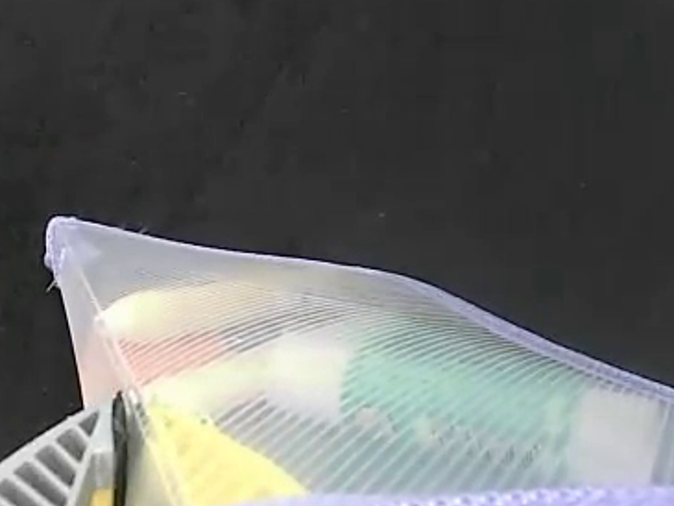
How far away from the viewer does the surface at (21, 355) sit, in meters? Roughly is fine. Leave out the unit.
0.26
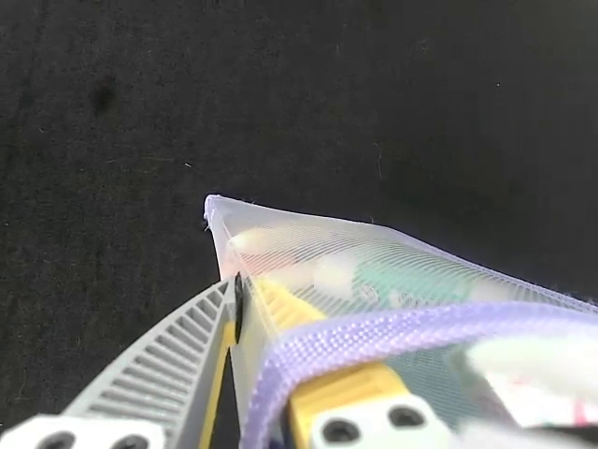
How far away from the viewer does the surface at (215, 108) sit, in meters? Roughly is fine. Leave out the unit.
0.27
